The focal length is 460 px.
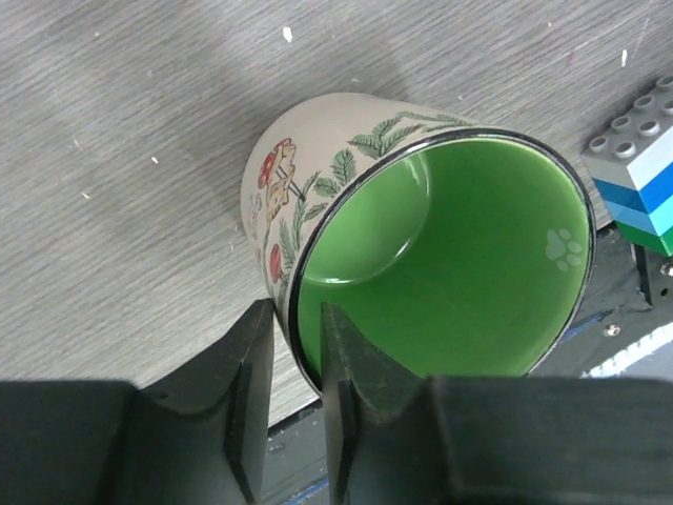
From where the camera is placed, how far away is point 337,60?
20.7 centimetres

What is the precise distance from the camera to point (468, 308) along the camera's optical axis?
0.619ft

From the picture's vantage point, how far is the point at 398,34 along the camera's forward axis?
21.1cm

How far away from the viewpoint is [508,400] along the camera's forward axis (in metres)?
0.03

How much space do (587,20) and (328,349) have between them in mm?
232

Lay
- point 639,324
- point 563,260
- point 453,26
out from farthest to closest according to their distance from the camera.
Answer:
point 639,324 > point 453,26 > point 563,260

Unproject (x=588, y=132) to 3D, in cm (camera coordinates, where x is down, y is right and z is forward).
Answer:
(-6.8, 14.2, 26.7)

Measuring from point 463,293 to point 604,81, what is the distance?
6.22 inches

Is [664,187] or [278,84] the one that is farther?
[664,187]

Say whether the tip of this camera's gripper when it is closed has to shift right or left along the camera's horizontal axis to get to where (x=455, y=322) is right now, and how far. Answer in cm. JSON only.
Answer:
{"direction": "right", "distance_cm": 6.3}

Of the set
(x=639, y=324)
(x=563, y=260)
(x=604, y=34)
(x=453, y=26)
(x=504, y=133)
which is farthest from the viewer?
(x=639, y=324)

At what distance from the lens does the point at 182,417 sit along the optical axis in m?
0.04

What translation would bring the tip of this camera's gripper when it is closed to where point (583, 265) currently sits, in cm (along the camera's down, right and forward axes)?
(-1.5, 9.3, 0.2)

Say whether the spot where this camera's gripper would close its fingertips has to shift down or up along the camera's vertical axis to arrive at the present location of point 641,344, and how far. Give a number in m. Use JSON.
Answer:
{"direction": "down", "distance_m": 0.051}

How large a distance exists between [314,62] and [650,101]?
189mm

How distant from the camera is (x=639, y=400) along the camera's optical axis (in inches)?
1.39

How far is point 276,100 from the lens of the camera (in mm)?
205

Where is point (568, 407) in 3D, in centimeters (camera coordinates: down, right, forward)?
(1.1, 1.7, 3.4)

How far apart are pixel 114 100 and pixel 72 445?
188mm

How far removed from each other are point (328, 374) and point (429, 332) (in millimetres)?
97

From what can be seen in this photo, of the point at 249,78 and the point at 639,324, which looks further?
the point at 639,324

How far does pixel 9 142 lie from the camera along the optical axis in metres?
0.18

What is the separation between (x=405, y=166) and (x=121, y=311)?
6.12 inches

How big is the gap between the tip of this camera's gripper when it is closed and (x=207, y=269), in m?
0.09

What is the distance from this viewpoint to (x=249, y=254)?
0.23 metres

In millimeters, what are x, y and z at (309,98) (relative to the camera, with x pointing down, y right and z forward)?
(-71, -13, 210)

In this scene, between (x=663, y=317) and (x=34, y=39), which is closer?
(x=34, y=39)
